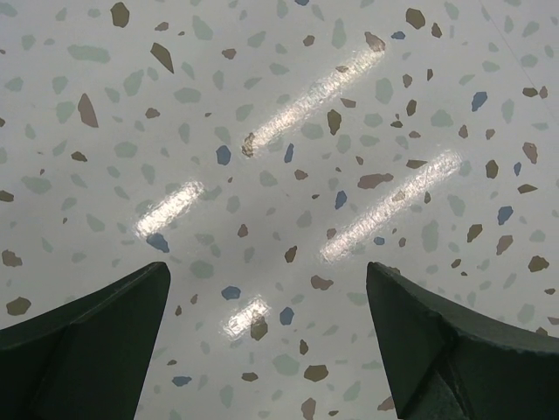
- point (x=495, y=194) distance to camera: 29.8 cm.
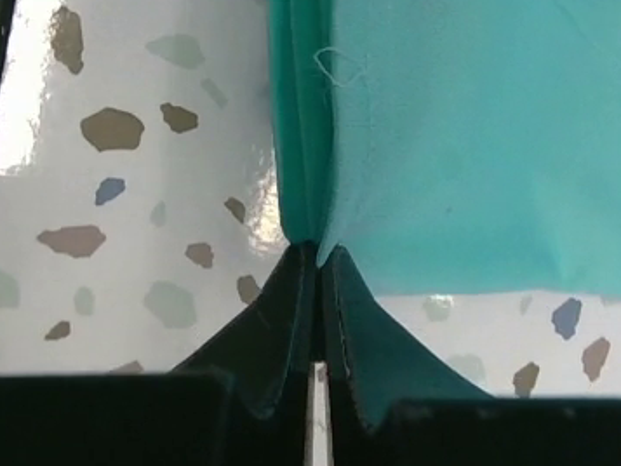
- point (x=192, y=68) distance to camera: 21.0 cm.
